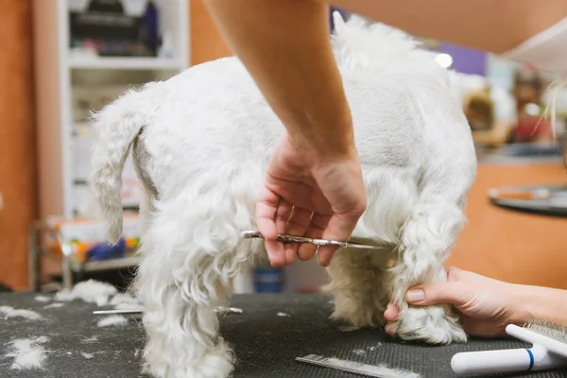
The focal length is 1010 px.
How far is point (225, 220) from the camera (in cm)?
115.8
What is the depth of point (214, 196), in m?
1.154
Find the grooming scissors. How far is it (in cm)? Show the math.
Position in the image: (309, 240)
Opposite edges: (241, 234), (383, 248)
Size in the image = sqrt((383 - 241)**2 + (248 - 234)**2) = 143 px
Actual size ~ 16.5 cm
Distance = focal length * actual size / size in the image = 1010 * 16.5 / 143 = 116.5 cm
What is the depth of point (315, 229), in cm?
123.5
